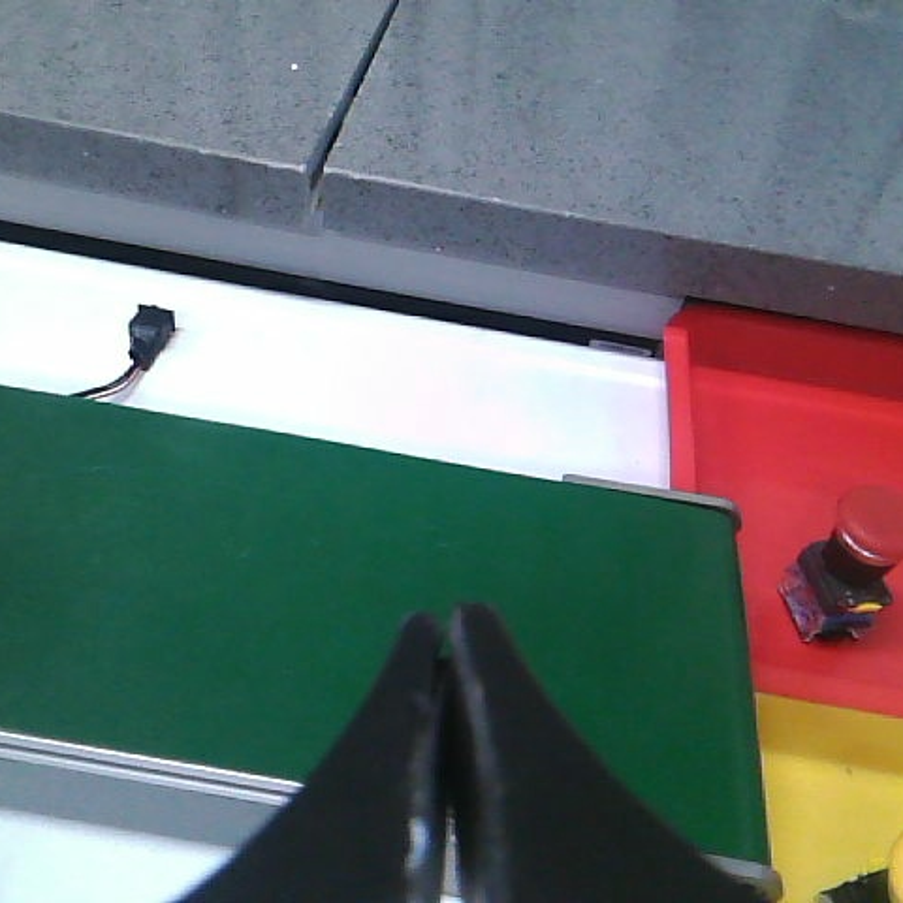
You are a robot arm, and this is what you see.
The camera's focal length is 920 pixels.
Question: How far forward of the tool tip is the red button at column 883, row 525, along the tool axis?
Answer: 0.261 meters.

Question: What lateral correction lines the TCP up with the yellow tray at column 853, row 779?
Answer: 0.170 meters right.

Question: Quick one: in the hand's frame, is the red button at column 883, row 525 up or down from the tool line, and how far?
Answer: 0.107 meters down.

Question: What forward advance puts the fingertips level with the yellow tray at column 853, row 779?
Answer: 0.223 meters.

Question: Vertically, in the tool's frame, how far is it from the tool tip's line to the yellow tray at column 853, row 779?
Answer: 0.207 meters down.

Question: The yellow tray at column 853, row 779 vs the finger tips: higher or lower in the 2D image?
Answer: Lower.

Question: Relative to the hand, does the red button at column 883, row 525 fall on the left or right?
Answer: Right.

